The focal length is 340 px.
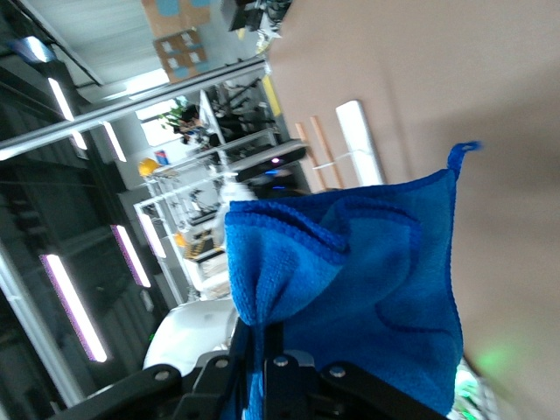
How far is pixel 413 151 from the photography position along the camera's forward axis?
665 millimetres

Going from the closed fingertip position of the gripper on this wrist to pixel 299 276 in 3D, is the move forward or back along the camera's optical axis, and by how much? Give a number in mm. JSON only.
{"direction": "back", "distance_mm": 24}

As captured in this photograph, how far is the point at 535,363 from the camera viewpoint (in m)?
0.564

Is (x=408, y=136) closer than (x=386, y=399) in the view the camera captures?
No

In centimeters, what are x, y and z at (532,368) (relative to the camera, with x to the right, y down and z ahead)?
(42.9, 27.0, 57.5)

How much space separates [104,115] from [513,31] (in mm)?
1181

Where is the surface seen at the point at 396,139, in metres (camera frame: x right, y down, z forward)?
(0.238, -0.149, 0.701)

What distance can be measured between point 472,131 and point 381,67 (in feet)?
0.794

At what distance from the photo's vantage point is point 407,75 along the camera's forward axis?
1.964ft

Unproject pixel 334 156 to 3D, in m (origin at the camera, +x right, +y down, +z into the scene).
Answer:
(0.160, -0.168, 1.033)

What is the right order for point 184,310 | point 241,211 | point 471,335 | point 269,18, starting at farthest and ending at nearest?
point 269,18 > point 471,335 > point 184,310 > point 241,211

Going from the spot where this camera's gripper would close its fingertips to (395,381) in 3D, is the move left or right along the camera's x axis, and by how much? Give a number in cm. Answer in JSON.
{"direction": "right", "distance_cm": 6.2}

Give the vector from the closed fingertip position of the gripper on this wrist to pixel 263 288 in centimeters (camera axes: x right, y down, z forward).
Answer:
(0.3, -2.8, -2.4)

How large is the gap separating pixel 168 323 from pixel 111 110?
1.013m

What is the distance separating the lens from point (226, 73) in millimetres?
1282

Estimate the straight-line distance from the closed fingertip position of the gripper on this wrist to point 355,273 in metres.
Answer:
0.055

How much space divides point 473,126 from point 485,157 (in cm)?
5.0

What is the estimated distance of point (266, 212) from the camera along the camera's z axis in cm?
14.0

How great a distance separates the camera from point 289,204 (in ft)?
0.515

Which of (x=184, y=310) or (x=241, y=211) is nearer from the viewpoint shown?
(x=241, y=211)

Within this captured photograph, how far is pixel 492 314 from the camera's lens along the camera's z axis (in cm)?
62.1

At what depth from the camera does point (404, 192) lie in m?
0.177

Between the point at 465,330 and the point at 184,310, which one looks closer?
the point at 184,310

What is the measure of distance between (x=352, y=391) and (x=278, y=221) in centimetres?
6.5

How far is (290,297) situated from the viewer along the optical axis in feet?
0.462

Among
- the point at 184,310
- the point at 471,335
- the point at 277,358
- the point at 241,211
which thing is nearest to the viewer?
the point at 277,358

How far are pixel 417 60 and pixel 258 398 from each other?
58.5cm
